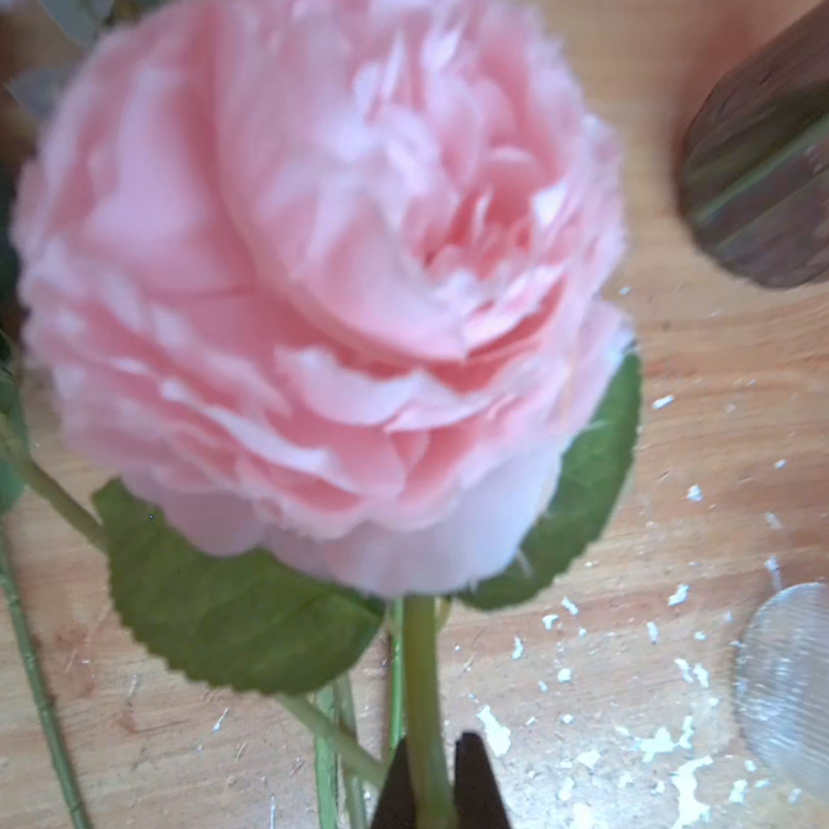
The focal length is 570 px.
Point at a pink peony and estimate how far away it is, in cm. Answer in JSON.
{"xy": [322, 215], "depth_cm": 5.2}
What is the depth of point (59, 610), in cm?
21.2
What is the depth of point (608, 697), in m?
0.253
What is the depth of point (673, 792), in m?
0.255
